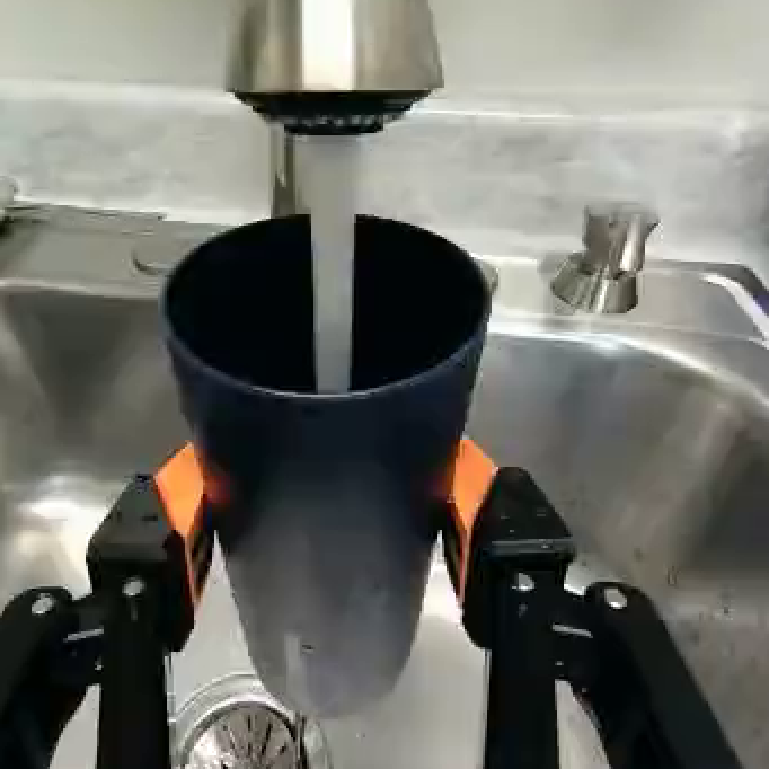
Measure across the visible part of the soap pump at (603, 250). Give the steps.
Real size ≈ 6.9 cm
Endpoints: (588, 313), (615, 203)
Size in pixels = √((615 - 588)² + (313 - 203)²) = 113 px
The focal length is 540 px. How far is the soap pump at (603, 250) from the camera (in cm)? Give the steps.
Distance from the camera = focal length · real size / size in pixels = 540 · 6.9 / 113 = 33.0 cm
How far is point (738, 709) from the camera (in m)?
0.260
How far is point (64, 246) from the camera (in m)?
0.415
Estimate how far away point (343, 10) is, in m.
0.115
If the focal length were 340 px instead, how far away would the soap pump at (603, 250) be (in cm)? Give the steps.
Distance from the camera = focal length · real size / size in pixels = 340 · 6.9 / 113 = 20.8 cm
